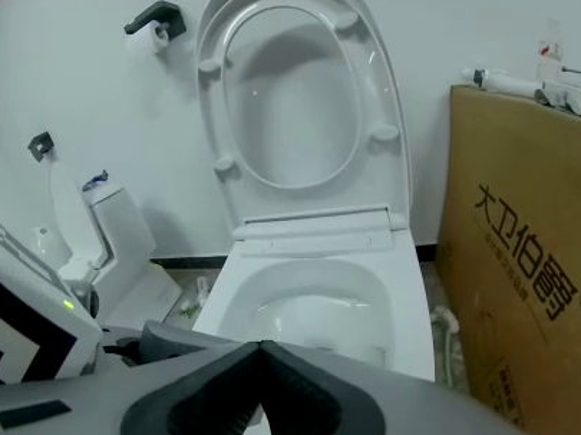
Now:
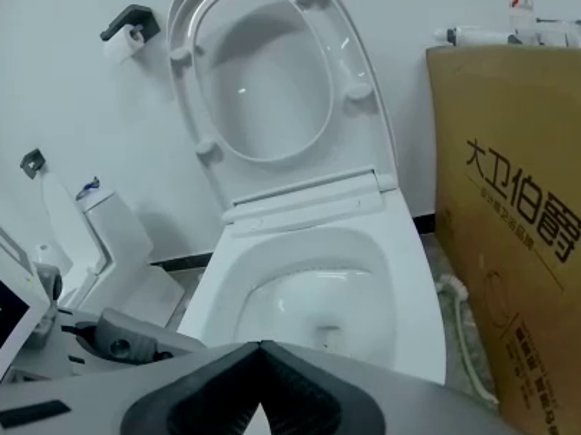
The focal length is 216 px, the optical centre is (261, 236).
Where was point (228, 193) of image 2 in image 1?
[242, 210]
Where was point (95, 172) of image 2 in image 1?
[104, 165]
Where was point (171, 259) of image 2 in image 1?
[171, 257]
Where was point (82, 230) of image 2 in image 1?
[86, 223]
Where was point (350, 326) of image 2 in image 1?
[347, 350]
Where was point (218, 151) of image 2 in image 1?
[237, 170]
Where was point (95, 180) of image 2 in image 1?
[104, 173]
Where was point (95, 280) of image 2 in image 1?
[96, 275]
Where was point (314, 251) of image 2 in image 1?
[320, 280]
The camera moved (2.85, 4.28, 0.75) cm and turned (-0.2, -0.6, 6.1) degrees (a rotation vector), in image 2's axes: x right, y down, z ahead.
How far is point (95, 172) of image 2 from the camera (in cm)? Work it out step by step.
Same point in image 1: (104, 165)
Lens distortion: too large to triangulate
Estimated depth ≈ 95.5 cm
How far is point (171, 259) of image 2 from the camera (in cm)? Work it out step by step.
Same point in image 1: (171, 257)
Lens distortion: small
Corrected for the turn = (171, 257) rotated by (0.2, 0.6, -6.1) degrees = (176, 265)
Disparity in y = 265 - 259 = 6 px, too small to triangulate
Estimated depth ≈ 123.9 cm
